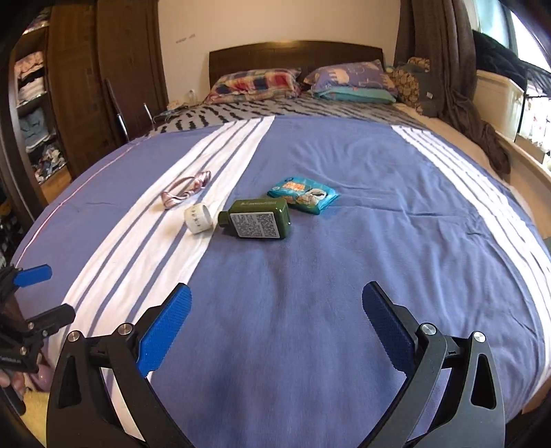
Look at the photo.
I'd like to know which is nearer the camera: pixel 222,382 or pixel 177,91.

pixel 222,382

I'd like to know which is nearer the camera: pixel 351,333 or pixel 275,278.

pixel 351,333

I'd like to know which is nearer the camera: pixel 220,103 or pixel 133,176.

pixel 133,176

